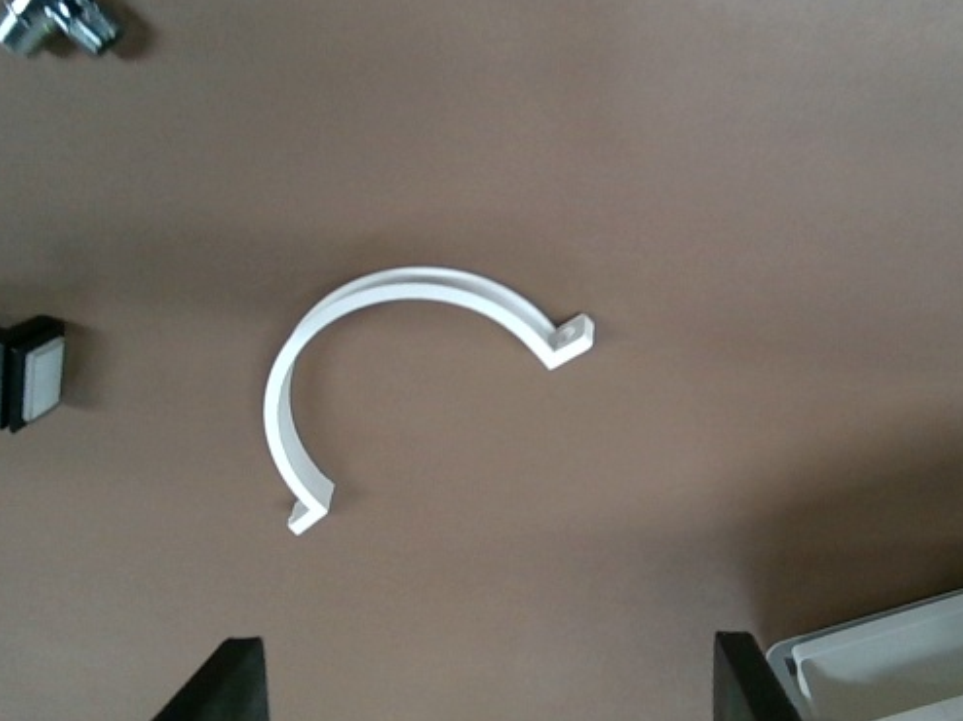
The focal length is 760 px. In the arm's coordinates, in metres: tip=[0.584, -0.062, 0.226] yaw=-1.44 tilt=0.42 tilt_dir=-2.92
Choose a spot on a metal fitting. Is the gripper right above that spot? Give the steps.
Metal fitting: pixel (59, 2)
Spot straight below the gripper: (499, 259)
Offset right in the picture ≈ -0.167 m
Offset up in the picture ≈ 0.118 m
Picture right, in the arm's axes = (cos(yaw), sin(yaw)) = (cos(-1.44), sin(-1.44)) = (0.130, -0.991)
Picture up, in the arm's axes = (-sin(yaw), cos(yaw)) = (0.991, 0.130)
Move = offset right × picture right + offset up × picture up = -0.167 × (0.130, -0.991) + 0.118 × (0.991, 0.130) = (0.095, 0.181) m
New position = tip + move = (0.584, -0.062) + (0.095, 0.181) = (0.679, 0.119) m
Distance to move = √(0.095² + 0.181²) = 0.204 m
Lined up (within 0.02 m)? 0.204 ≥ 0.02, so no
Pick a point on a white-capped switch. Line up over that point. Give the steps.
White-capped switch: pixel (10, 371)
Spot straight below the gripper: (499, 259)
Offset right in the picture ≈ -0.230 m
Offset up in the picture ≈ -0.035 m
Picture right, in the arm's axes = (cos(yaw), sin(yaw)) = (cos(-1.44), sin(-1.44)) = (0.130, -0.991)
Picture up, in the arm's axes = (-sin(yaw), cos(yaw)) = (0.991, 0.130)
Move = offset right × picture right + offset up × picture up = -0.230 × (0.130, -0.991) + (-0.035) × (0.991, 0.130) = (-0.065, 0.223) m
New position = tip + move = (0.584, -0.062) + (-0.065, 0.223) = (0.519, 0.161) m
Distance to move = √((-0.065)² + 0.223²) = 0.232 m
Already lined up (within 0.02 m)? 0.232 ≥ 0.02, so no
